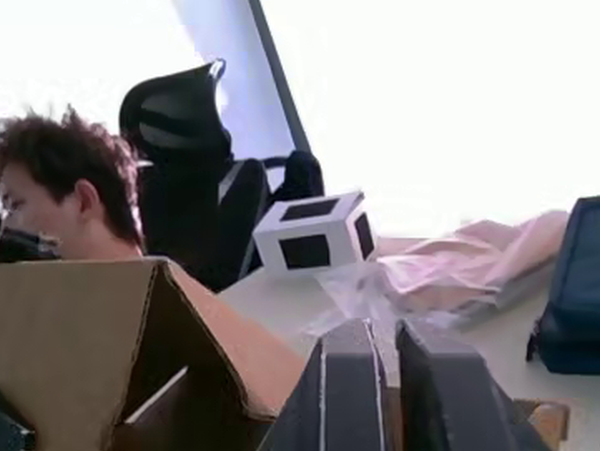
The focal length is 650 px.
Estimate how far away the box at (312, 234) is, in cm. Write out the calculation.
Physical span ≈ 13.6 cm
Edges: (257, 242), (369, 226)
Span in the image = √((369 − 257)² + (242 − 226)²) = 113 px
Distance = focal length × physical span ÷ span in the image = 650 × 13.6 ÷ 113 = 78.2 cm
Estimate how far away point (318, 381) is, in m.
0.077
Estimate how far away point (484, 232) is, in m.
0.632
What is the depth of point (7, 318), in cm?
16.8
